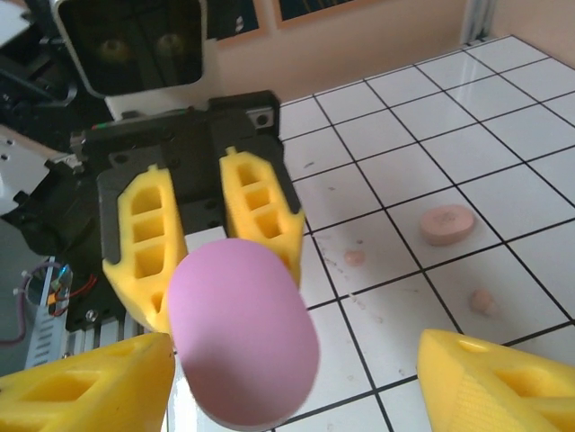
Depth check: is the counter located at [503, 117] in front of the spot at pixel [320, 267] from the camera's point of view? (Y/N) N
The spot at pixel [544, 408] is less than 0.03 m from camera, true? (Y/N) N
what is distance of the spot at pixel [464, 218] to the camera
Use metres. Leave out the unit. 0.400
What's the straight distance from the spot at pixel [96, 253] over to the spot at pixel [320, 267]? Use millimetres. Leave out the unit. 268
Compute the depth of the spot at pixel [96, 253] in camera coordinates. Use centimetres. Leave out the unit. 42.3
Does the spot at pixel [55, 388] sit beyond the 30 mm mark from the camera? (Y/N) Y
